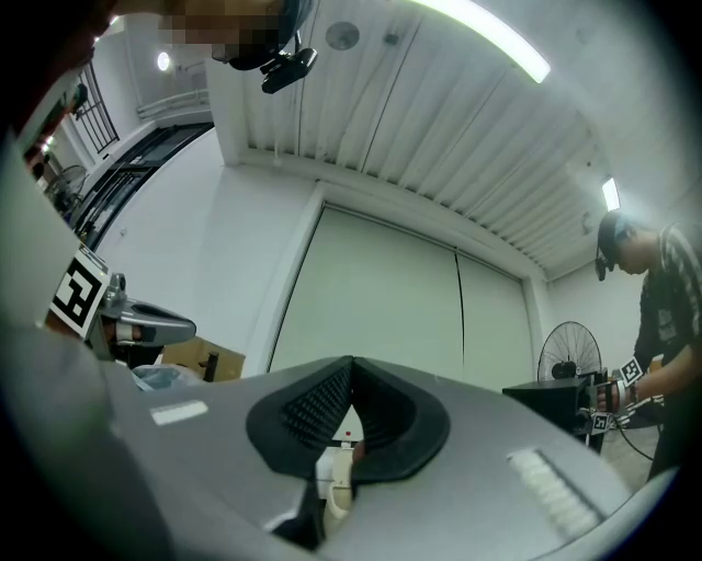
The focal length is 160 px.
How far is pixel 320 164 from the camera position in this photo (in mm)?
1539

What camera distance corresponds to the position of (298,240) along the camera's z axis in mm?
1228

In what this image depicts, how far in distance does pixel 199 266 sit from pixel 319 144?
156.4cm

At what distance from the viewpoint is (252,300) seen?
0.994 m

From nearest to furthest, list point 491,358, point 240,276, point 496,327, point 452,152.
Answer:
point 240,276
point 452,152
point 491,358
point 496,327

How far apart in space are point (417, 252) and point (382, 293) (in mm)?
684

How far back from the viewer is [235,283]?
1.009 m

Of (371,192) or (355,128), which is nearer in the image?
(355,128)

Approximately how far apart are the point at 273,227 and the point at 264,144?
113.2 centimetres

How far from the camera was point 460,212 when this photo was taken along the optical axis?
1786 millimetres

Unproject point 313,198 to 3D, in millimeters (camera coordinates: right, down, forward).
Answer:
(-357, -711, 1440)

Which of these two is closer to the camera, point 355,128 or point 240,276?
point 240,276

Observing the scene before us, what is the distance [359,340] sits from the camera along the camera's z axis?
4.047 feet

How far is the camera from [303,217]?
4.350 ft

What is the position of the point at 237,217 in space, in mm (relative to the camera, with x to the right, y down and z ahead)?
(-979, -494, 1212)

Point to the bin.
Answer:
[332,473]

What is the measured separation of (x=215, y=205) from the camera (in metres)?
1.204

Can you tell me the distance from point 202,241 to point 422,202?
7.198 feet
